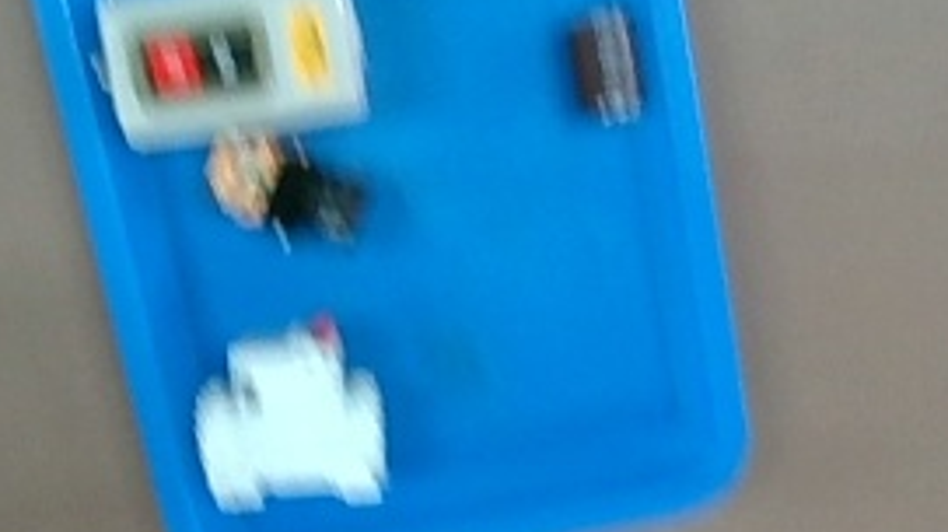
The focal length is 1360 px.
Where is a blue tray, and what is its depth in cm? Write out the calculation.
Location: (529, 288)
Edges: (93, 233), (696, 111)
Apparent size = √((696 − 93)² + (233 − 111)²) = 615 px
True size ≈ 26.1 cm
Depth = focal length × true size ÷ apparent size = 1360 × 26.1 ÷ 615 = 57.7 cm
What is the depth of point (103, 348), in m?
0.619
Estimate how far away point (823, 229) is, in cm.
61.7
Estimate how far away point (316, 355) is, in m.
0.586
